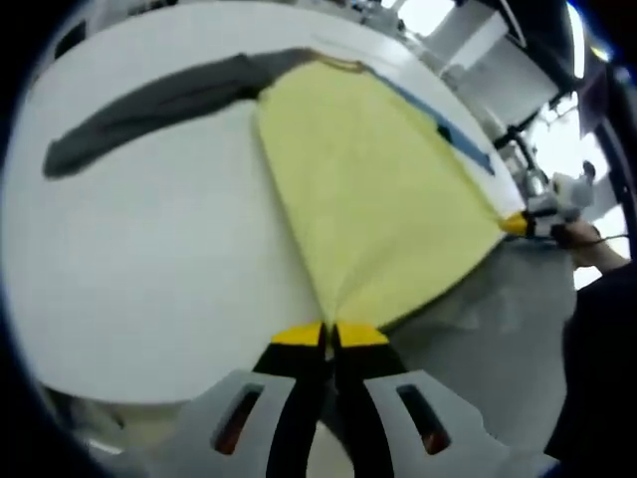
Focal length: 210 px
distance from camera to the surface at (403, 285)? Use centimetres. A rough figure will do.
16 cm

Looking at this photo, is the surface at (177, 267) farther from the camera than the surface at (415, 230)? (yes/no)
no

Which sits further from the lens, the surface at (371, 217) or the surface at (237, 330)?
the surface at (371, 217)

